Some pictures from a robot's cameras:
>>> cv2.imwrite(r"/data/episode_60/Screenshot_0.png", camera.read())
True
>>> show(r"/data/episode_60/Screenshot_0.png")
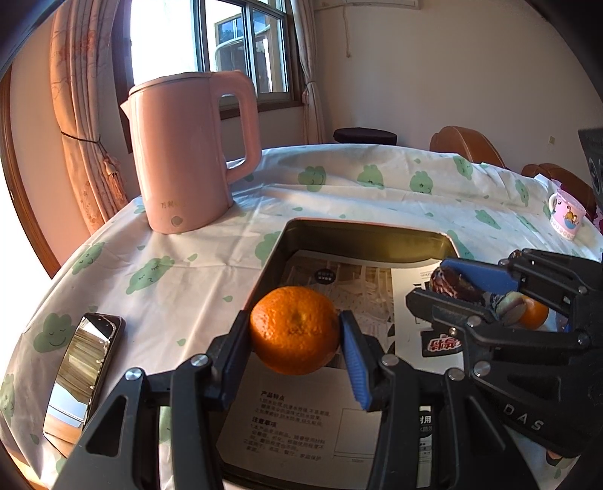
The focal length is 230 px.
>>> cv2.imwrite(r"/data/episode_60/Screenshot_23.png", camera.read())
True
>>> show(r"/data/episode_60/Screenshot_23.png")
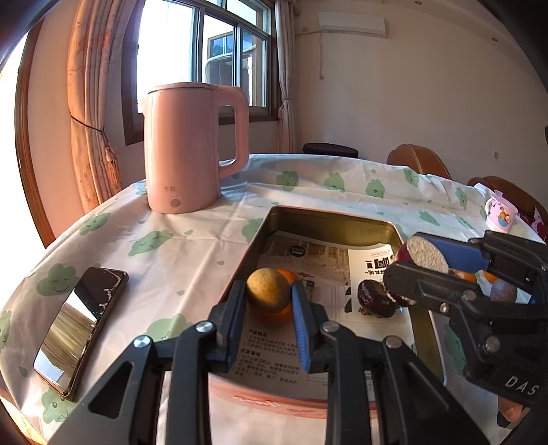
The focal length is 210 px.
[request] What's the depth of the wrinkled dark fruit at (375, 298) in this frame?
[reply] 14.6 cm.
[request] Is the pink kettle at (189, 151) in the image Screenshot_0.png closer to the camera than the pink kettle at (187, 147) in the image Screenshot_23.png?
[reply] Yes.
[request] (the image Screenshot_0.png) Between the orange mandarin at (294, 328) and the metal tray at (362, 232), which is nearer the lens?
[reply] The orange mandarin.
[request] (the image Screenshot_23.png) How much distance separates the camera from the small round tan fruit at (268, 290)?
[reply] 10.8 cm.
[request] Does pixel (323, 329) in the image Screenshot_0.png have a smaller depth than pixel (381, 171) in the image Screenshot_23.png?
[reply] Yes.
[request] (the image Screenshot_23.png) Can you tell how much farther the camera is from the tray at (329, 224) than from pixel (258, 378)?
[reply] 12.3 cm.
